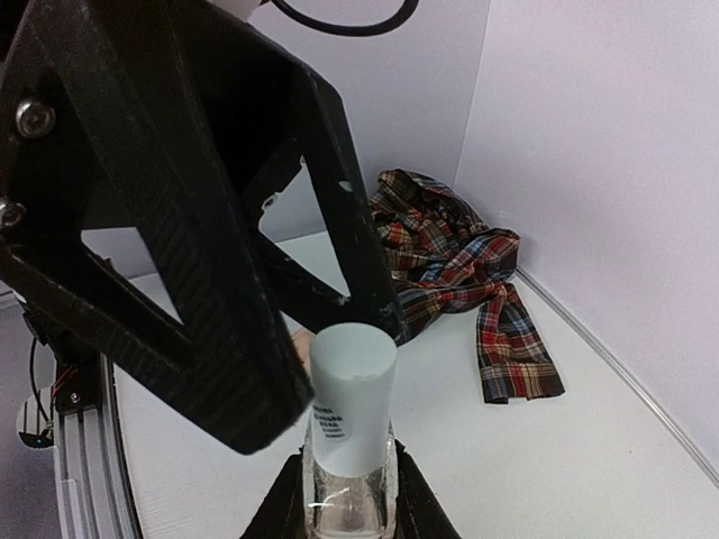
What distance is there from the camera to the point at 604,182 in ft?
1.74

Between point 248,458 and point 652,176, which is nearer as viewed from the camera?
point 248,458

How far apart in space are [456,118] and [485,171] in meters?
0.13

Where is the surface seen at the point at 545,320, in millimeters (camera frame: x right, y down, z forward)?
(338, 88, 614)

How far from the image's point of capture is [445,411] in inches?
18.49

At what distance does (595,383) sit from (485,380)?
0.20m

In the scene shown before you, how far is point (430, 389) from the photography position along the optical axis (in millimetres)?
496

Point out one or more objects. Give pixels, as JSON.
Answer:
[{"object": "small clear bottle", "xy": [351, 483]}]

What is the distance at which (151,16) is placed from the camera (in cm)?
4.5

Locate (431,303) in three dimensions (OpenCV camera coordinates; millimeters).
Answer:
(119, 50, 565)

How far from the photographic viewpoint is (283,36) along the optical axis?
1.678 feet

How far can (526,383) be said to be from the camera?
491 mm

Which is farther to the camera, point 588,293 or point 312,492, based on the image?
point 588,293

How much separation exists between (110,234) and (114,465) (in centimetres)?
38.6

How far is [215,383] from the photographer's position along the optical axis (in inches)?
2.20

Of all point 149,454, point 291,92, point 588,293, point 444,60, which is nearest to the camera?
point 291,92

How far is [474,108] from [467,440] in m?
0.65

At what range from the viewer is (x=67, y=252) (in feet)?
0.21
